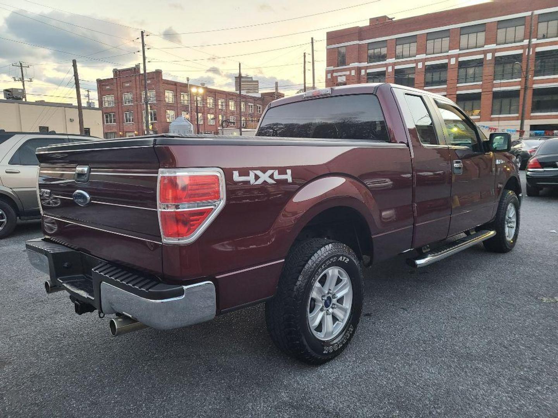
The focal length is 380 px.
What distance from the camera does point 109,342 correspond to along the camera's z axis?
118 inches

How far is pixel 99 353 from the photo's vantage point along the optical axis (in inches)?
111

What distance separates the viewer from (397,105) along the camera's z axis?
3396 millimetres

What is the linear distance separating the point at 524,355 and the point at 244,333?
81.1 inches

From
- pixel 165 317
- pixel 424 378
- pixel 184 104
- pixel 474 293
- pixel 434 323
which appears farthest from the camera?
pixel 184 104

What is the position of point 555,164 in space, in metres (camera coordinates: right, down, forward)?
(7.25, -1.17, 9.99)

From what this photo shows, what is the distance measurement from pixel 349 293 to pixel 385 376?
0.59 metres

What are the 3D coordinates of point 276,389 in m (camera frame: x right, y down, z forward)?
(-0.01, 1.12, 2.36)

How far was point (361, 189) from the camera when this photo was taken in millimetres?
2820

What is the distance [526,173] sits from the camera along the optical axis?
1065 cm

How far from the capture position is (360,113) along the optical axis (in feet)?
11.6

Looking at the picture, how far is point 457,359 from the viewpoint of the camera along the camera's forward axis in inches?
105

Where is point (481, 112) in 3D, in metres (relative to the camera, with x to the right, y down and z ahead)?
(24.42, -11.61, 46.03)

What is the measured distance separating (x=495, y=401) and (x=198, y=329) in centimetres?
216

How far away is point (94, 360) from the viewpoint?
2725 mm

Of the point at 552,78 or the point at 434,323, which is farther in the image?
the point at 552,78

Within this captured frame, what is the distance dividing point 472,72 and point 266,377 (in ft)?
172

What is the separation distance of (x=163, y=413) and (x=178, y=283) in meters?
0.81

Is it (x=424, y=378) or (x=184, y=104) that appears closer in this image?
(x=424, y=378)

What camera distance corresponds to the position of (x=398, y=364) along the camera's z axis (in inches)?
103

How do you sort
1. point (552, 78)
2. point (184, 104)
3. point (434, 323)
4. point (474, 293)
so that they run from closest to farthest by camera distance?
point (434, 323) < point (474, 293) < point (552, 78) < point (184, 104)

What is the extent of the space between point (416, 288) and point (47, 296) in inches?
153
